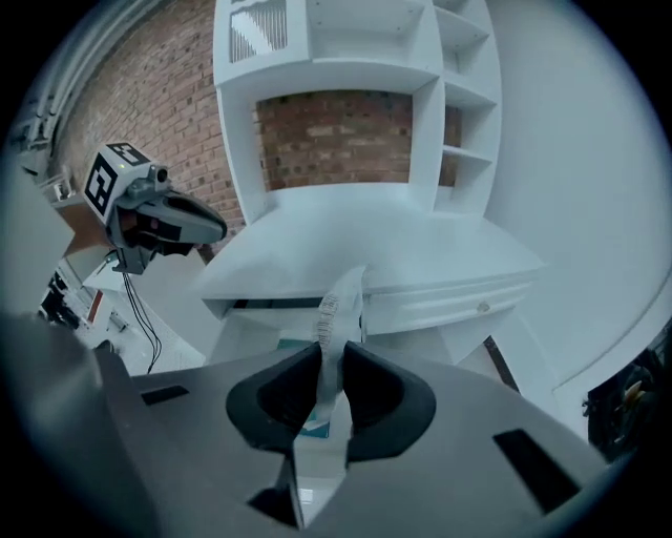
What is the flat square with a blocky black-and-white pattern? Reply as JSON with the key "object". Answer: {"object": "fiducial marker"}
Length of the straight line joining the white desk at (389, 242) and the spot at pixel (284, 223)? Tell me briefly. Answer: roughly 0.364 metres
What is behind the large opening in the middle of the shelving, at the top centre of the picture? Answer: a brick wall
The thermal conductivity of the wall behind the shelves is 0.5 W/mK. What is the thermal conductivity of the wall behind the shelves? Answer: The wall's thermal conductivity is 0.5 W/mK.
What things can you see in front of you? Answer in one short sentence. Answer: I can see a white desk with shelves, an open drawer, a brick wall, another gripper with printed markers, some black cables and a white item between my fingers.
